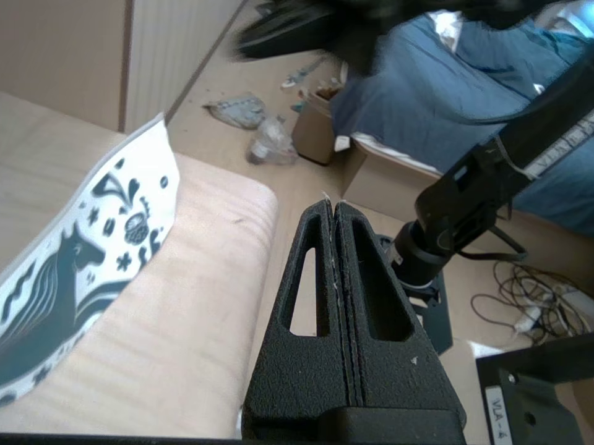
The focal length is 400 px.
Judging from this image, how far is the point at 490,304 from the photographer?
5.218 feet

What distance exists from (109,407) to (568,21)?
12.181 ft

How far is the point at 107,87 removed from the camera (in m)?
0.397

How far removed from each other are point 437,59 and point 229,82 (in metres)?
0.996

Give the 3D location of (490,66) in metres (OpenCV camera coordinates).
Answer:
(0.791, -0.638, 1.644)

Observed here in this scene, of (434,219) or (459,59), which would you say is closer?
(434,219)

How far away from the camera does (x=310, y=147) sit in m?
1.716

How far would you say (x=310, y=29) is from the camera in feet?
0.930

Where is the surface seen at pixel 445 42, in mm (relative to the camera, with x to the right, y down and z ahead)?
(609, -739, 1652)

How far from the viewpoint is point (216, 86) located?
194.3 centimetres

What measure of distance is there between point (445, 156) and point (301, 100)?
0.939 m

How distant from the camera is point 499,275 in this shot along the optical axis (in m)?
1.703

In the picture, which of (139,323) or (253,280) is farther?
(253,280)

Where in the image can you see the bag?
(54, 278)

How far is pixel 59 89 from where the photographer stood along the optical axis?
40.3 cm

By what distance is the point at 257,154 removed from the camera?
163.8 centimetres

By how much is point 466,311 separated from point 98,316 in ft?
4.925
